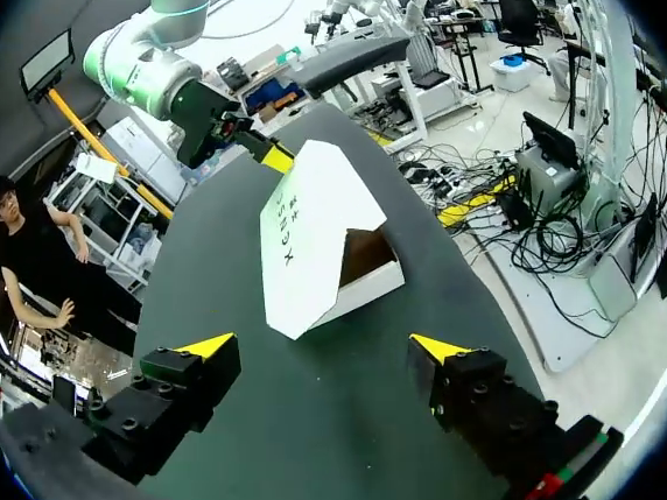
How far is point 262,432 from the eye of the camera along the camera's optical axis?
0.21 meters

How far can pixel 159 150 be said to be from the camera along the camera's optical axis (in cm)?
340.7

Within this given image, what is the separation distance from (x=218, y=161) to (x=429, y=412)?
4.35 meters

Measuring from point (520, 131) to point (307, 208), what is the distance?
1.83 meters

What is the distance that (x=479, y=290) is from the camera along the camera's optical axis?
20.0 cm

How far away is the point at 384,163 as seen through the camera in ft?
1.21

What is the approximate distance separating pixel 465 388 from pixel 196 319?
414mm

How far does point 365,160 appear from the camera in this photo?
15.50 inches

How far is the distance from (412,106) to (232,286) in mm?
1588

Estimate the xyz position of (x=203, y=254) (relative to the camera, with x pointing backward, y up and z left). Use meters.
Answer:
(-0.468, -0.010, 0.273)

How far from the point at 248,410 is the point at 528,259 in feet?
3.31

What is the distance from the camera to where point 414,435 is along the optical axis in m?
0.15

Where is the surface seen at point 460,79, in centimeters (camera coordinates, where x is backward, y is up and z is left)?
(-152.2, 144.4, -109.4)

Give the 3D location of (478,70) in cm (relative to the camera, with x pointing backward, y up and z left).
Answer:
(-192.8, 209.5, -172.8)

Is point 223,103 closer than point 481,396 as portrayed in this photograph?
No

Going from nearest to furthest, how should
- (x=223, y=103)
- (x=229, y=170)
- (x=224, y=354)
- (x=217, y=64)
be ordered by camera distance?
(x=224, y=354) → (x=223, y=103) → (x=229, y=170) → (x=217, y=64)

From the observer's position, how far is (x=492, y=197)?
1000mm

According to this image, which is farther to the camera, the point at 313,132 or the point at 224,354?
the point at 313,132

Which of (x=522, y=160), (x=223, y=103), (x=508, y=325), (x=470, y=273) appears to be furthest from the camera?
(x=522, y=160)

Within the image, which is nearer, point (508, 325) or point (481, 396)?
point (481, 396)

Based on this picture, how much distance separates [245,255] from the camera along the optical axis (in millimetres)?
392

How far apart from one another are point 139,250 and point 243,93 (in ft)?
10.18

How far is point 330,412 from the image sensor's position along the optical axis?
19.8 cm
